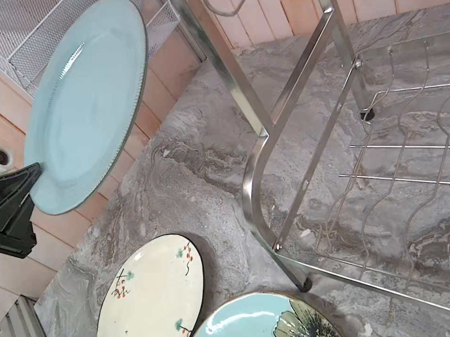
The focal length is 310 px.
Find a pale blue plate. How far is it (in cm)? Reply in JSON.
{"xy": [87, 96], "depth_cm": 34.4}
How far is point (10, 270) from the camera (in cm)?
70.3
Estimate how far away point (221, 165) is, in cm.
54.6
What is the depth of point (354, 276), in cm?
31.6
